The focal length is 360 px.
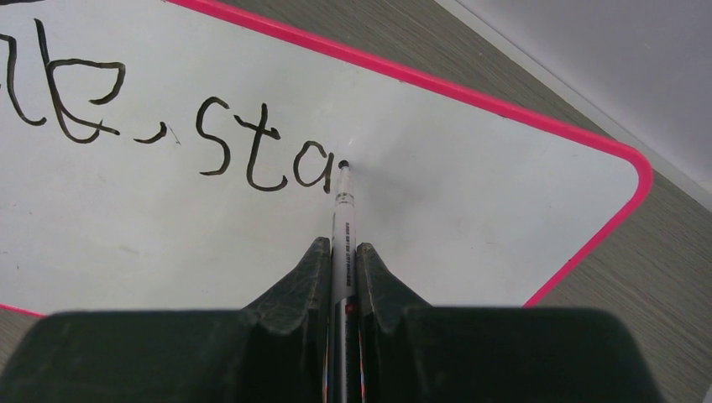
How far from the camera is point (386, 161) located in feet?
0.60

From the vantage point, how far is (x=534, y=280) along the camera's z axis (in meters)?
0.23

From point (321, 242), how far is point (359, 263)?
32 millimetres

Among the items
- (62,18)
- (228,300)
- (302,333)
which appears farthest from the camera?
(228,300)

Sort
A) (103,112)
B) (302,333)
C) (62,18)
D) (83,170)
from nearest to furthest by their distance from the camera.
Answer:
(302,333), (62,18), (103,112), (83,170)

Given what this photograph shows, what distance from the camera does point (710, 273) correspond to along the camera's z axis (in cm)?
44.5

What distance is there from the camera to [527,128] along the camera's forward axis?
0.17m

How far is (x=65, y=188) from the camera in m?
0.22

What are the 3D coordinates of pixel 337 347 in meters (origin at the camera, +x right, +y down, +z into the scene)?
(-0.004, 0.038, 0.099)

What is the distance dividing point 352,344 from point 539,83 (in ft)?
1.49

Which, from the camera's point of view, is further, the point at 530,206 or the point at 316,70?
the point at 530,206

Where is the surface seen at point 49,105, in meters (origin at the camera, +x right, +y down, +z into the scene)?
(-0.156, -0.052, 0.185)

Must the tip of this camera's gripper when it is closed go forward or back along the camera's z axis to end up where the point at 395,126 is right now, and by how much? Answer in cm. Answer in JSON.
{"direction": "forward", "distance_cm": 2.4}

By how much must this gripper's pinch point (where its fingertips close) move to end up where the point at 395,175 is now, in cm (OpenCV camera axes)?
(2.6, -3.4, 4.1)

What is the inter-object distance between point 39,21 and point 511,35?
0.46 metres

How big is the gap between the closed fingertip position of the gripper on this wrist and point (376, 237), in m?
0.07

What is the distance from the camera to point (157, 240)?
0.24 meters

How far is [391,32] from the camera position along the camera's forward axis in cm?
42.7

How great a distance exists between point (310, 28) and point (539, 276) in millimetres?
354

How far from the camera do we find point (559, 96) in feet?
1.45

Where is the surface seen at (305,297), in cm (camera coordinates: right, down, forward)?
(-1.1, 2.2, 8.8)

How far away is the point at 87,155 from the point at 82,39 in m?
0.07

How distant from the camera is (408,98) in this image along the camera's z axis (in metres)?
0.17

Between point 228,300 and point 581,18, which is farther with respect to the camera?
point 581,18

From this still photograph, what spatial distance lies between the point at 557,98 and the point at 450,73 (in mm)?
138

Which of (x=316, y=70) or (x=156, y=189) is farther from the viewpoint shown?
(x=156, y=189)

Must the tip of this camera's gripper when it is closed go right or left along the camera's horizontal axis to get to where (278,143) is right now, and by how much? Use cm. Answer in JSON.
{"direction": "left", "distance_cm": 3.4}
